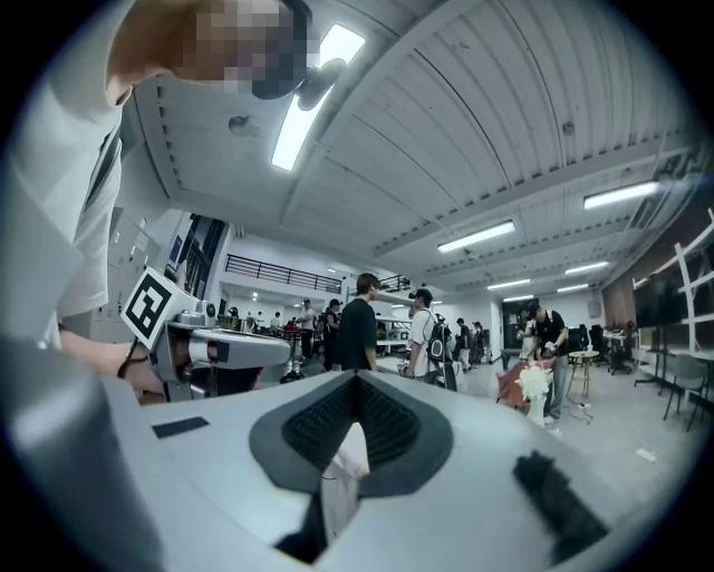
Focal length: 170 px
The 3D distance between point [396, 257] and point [492, 370] comes to 4.81 metres.
The depth gap between point [497, 375] and the farther point [396, 257] is 2.10 metres.
The distance between the camera and point [443, 203] comes out to 2.13 metres.
Between point [272, 200] and point [245, 261], the distance is 5.68 metres.
The difference in camera distance, point [252, 286] minus point [492, 370], is 2.17 metres.
In camera coordinates, point [245, 261] has a depth of 6.50 metres.
The camera sees point [272, 200] at a depth of 2.23 metres.
The real-world distance between point [443, 203] and point [497, 375] is approximately 2.74 metres.
